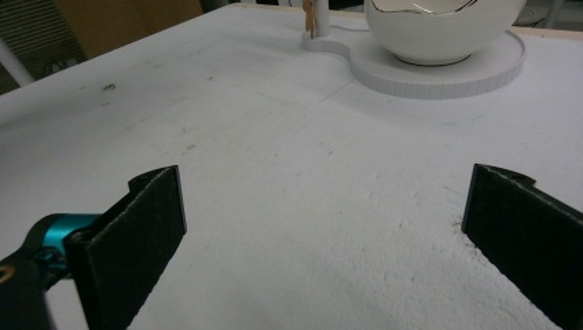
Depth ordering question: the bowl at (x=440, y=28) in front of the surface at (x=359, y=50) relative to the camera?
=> Yes
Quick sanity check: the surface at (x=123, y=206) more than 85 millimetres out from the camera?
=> No
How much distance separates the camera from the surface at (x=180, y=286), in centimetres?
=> 16.8 centimetres
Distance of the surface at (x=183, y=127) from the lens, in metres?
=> 0.300 metres
